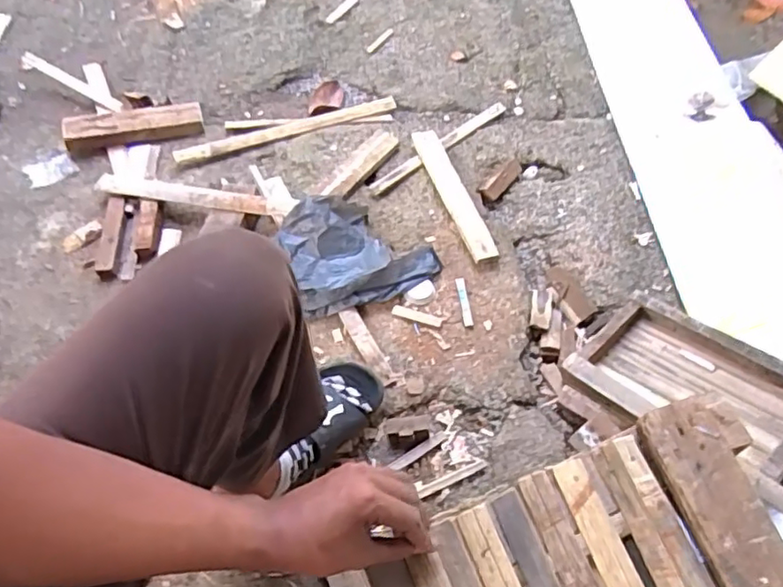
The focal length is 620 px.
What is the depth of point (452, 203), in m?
1.134
